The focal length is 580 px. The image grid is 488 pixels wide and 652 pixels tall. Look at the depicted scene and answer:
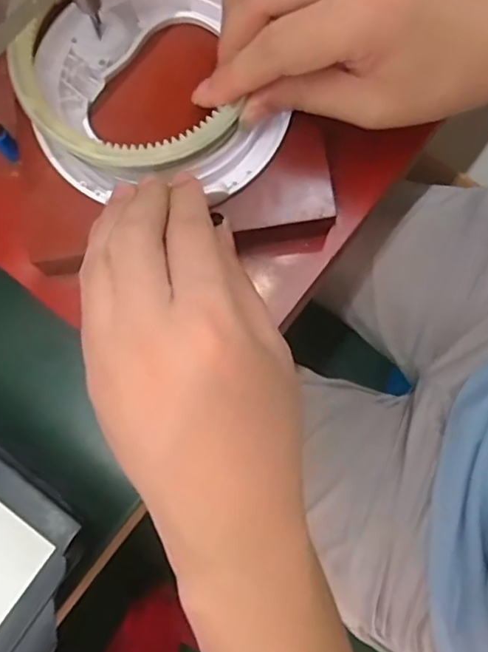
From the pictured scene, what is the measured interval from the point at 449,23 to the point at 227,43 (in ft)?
0.318

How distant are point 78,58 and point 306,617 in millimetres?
287

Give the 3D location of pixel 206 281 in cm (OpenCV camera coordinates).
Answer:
(-1.5, -1.8, 21.9)

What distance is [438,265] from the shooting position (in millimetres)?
546

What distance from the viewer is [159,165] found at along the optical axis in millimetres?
276

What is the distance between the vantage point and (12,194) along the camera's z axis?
31.1cm

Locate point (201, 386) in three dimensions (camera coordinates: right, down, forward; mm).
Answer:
(-16, 21, 211)

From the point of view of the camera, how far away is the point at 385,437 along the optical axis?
554 mm

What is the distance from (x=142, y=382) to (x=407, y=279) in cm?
39.7

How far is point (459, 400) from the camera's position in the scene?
0.491 meters

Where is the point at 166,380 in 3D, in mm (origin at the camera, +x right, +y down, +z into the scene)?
(-29, 19, 211)

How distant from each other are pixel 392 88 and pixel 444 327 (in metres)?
0.347

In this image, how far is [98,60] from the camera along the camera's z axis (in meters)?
0.296

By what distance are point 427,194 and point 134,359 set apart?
0.436 m

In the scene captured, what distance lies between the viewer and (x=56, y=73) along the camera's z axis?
0.299 metres

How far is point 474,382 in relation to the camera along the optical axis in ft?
1.613

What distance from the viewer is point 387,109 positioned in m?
0.264

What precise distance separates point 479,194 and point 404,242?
0.085 m
